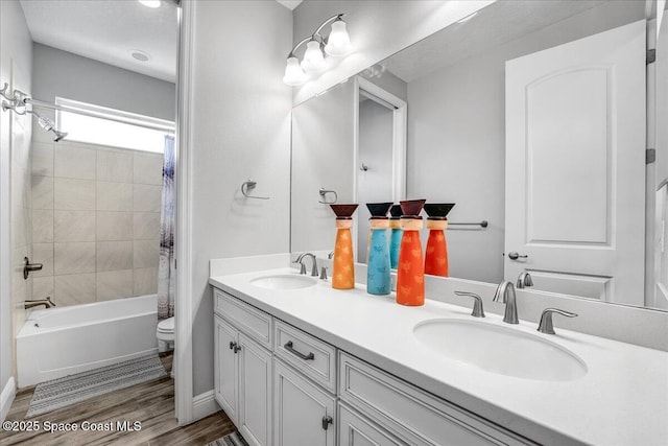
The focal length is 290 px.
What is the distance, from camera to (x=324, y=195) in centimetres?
181

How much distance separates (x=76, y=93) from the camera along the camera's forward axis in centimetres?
263

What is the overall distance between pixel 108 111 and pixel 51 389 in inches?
93.5

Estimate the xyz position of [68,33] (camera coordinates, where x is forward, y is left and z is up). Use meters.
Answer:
(2.34, 2.15, 1.53)

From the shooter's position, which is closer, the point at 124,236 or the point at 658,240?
the point at 658,240

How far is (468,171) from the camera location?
1106mm

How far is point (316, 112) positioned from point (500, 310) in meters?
1.49

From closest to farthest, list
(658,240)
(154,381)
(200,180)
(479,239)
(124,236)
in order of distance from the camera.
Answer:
1. (658,240)
2. (479,239)
3. (200,180)
4. (154,381)
5. (124,236)

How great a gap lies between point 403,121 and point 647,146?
80 cm

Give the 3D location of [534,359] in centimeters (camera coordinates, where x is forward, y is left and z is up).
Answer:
(80, -56, -38)

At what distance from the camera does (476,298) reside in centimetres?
97

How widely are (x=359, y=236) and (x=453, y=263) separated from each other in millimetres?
519

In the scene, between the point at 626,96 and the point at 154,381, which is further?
the point at 154,381

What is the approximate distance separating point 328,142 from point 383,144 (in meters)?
0.48

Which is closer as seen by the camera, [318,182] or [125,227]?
[318,182]

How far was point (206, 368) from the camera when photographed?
65.1 inches

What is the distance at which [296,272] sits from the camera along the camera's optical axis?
6.07 feet

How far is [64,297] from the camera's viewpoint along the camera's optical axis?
2561mm

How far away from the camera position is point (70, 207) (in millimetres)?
2592

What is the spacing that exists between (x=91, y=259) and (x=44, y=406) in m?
1.36

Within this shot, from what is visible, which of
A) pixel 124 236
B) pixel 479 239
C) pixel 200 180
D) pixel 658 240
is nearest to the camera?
pixel 658 240

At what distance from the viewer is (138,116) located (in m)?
2.93

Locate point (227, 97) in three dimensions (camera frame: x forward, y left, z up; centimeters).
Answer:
(171, 63, 74)
